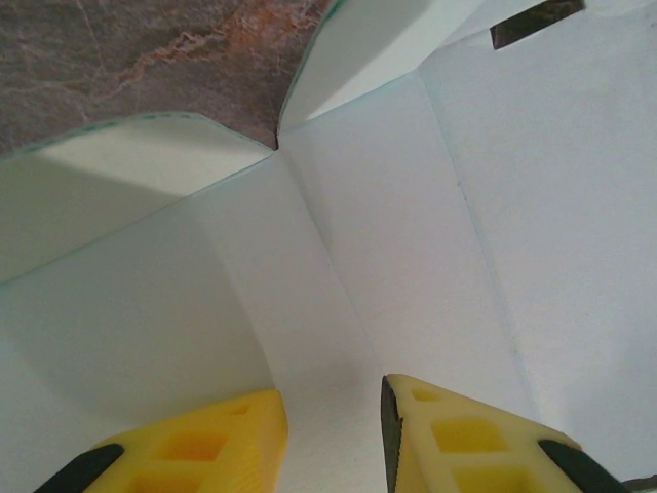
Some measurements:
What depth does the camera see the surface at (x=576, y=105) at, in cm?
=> It's about 11.6 centimeters away.
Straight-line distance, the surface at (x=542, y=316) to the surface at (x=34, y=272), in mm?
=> It's about 129 millimeters.
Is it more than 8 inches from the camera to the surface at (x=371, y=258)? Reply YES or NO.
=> NO
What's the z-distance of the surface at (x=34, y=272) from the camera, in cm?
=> Estimated at 7.5 centimeters.
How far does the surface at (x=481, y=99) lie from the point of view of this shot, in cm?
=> Approximately 10.4 centimeters.
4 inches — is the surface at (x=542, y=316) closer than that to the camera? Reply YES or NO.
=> NO
